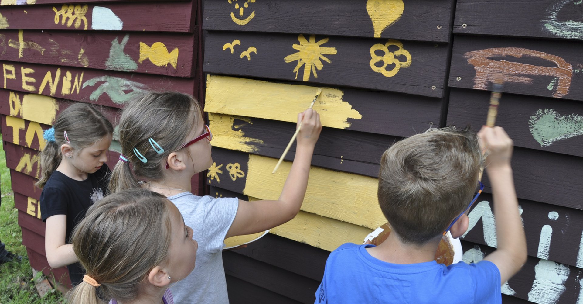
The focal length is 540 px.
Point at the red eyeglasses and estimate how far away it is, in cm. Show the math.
Location: (196, 139)
Edge pixels: (166, 163), (210, 129)
Span in the image = √((210 - 166)² + (163 - 129)²) = 56 px
Real span ≈ 11.7 cm
Depth = focal length · real span / span in the image = 540 · 11.7 / 56 = 112.8 cm
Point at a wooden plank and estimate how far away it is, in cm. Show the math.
Location: (335, 57)
Edge pixels: (205, 50), (444, 69)
Span in the image = √((444 - 205)² + (69 - 50)²) = 240 px
Real span ≈ 53.7 cm
Depth = focal length · real span / span in the image = 540 · 53.7 / 240 = 120.8 cm
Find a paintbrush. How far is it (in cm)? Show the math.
Location: (493, 107)
Edge pixels: (479, 180), (499, 75)
Span in the image = √((499 - 479)² + (180 - 75)²) = 107 px
Real span ≈ 20.3 cm
Depth = focal length · real span / span in the image = 540 · 20.3 / 107 = 102.4 cm
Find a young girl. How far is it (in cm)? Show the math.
Location: (185, 155)
Edge pixels: (129, 104), (247, 234)
Span in the image = √((247 - 129)² + (234 - 104)²) = 176 px
Real span ≈ 36.2 cm
Depth = focal length · real span / span in the image = 540 · 36.2 / 176 = 111.1 cm
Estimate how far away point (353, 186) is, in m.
1.238
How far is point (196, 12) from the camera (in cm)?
145.7
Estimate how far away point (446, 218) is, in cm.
87.6
